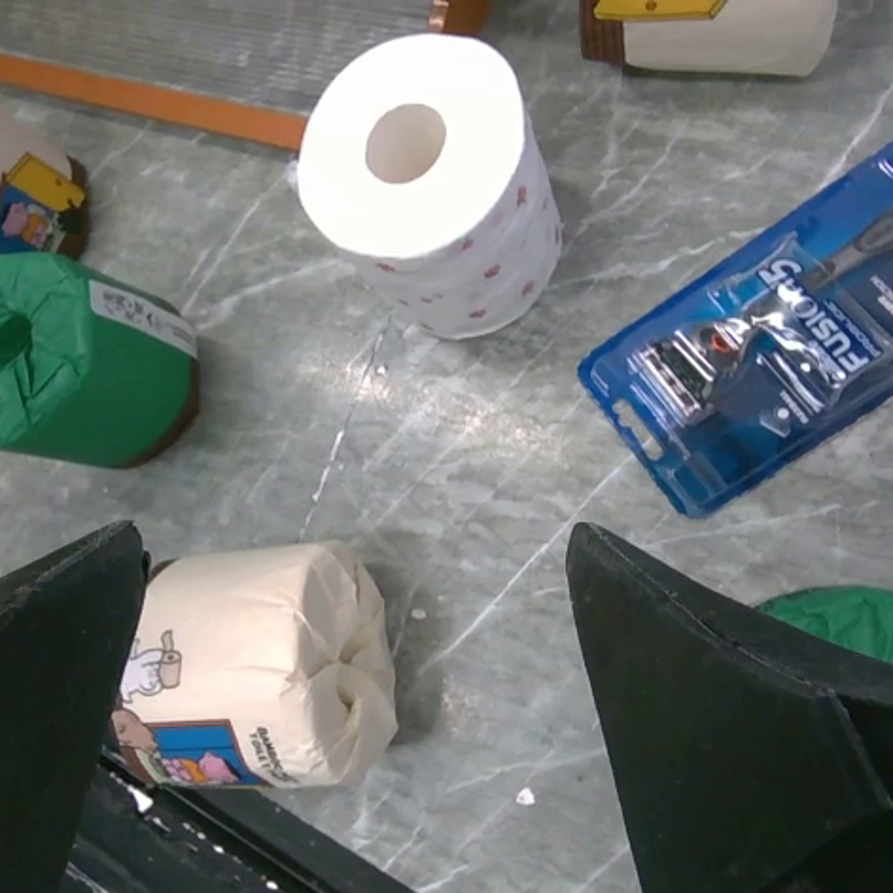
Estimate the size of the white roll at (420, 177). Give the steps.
Physical size ≈ 15.0 cm
Opposite edges: (378, 47), (472, 335)
Size in pixels = √((472 − 378)² + (335 − 47)²) = 303 px
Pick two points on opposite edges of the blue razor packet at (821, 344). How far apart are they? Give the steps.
Physical size ≈ 10.0 cm
Opposite edges: (750, 243), (867, 411)
Size in pixels = √((867 − 750)² + (411 − 243)²) = 205 px
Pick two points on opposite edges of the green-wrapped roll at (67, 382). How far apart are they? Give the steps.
Physical size ≈ 10.9 cm
Opposite edges: (54, 458), (88, 268)
Size in pixels = √((88 − 54)² + (458 − 268)²) = 193 px
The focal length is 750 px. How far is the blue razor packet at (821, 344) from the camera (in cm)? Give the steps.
Distance from the camera = focal length × physical size ÷ size in pixels = 750 × 10.0 ÷ 205 = 36.6 cm
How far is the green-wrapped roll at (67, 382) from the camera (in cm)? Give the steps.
Distance from the camera = focal length × physical size ÷ size in pixels = 750 × 10.9 ÷ 193 = 42.4 cm
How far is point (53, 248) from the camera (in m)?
0.52
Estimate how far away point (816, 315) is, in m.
0.34
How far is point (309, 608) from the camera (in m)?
0.34
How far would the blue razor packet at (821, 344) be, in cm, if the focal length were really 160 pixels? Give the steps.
Distance from the camera = focal length × physical size ÷ size in pixels = 160 × 10.0 ÷ 205 = 7.8 cm
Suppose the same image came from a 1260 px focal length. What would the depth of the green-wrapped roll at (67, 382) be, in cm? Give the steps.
Distance from the camera = focal length × physical size ÷ size in pixels = 1260 × 10.9 ÷ 193 = 71.2 cm
